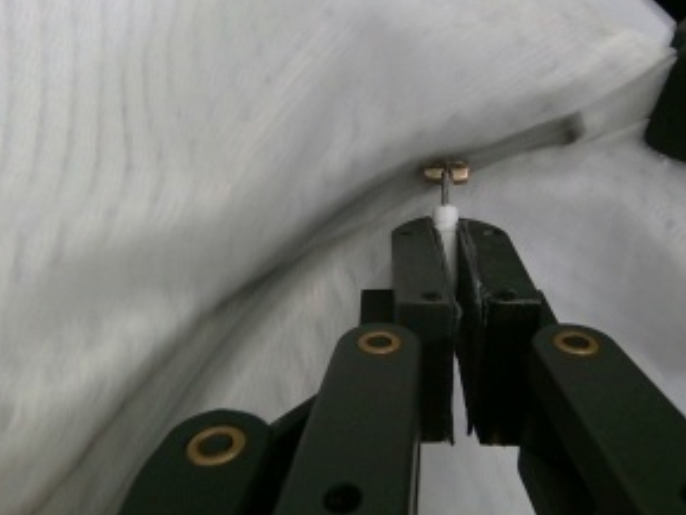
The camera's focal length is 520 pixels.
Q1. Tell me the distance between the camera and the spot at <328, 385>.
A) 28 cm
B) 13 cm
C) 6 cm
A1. C) 6 cm

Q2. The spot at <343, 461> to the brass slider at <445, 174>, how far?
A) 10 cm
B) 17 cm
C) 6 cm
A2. A) 10 cm

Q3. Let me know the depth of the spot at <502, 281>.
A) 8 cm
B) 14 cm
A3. A) 8 cm

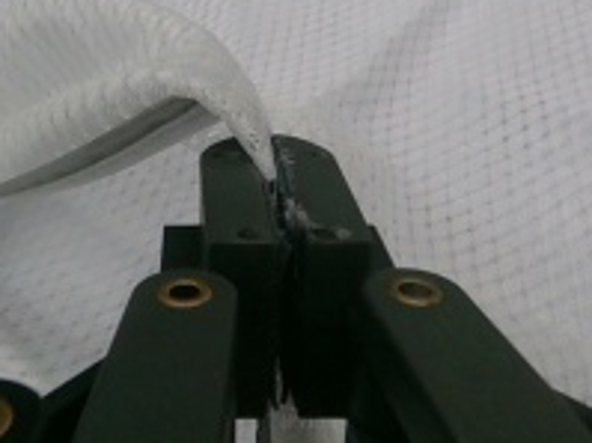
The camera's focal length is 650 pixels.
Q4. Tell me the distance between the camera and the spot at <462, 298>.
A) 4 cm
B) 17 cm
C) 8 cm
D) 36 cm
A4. C) 8 cm

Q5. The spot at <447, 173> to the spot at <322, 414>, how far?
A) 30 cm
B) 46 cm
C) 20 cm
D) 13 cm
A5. D) 13 cm

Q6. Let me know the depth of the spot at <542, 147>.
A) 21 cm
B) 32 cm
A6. A) 21 cm

